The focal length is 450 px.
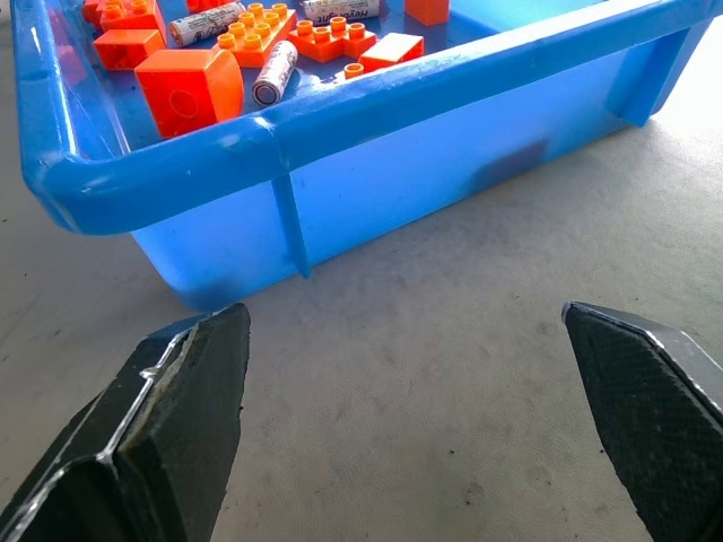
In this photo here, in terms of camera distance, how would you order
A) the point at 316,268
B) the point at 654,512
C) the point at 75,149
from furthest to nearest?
the point at 316,268, the point at 75,149, the point at 654,512

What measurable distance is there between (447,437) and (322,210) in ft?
0.25

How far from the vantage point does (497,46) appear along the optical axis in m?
0.13

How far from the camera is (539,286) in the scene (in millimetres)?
149

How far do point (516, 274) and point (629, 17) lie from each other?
88 millimetres

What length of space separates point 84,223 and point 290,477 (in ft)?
0.26

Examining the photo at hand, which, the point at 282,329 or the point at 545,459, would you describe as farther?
the point at 282,329

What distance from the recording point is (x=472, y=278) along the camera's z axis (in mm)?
153

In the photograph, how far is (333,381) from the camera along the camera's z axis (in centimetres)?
13.0

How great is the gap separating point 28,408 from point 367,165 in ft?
0.39

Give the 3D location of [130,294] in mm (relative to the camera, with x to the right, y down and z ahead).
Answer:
(-75, 8, 147)

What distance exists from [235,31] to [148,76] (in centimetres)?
9.5

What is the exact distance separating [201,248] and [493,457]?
0.321 ft

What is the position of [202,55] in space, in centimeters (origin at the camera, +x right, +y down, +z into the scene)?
(-6.4, -9.0, 18.5)

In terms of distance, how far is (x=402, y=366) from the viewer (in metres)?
0.13

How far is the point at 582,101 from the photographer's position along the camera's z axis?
0.570ft

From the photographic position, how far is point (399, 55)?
0.22 metres

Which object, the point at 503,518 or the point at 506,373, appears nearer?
the point at 503,518

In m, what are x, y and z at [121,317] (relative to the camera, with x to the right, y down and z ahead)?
(-0.075, 0.015, 0.141)

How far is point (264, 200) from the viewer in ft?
0.41

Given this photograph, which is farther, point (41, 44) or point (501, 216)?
point (501, 216)

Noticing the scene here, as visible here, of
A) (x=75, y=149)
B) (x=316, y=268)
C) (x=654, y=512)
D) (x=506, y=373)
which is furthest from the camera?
(x=316, y=268)

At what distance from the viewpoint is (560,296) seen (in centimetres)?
14.6
